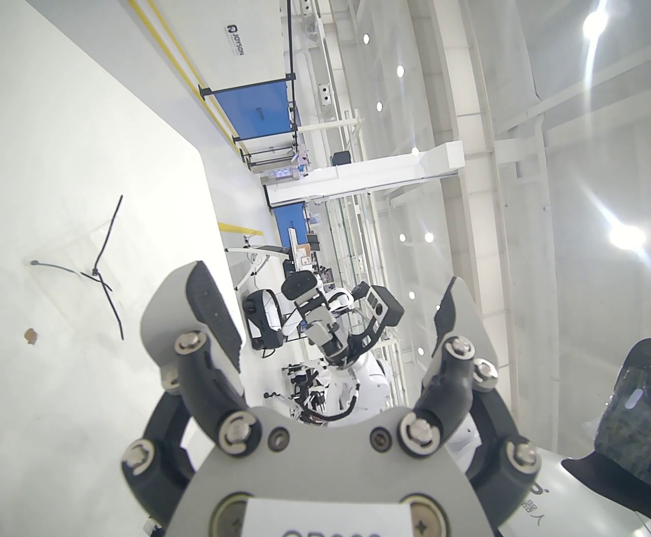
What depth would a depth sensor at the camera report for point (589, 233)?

~8.3 ft.

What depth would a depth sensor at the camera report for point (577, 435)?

~9.8 ft.

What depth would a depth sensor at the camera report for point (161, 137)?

~1.6 ft.

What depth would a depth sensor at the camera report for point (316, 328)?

~1.2 ft.

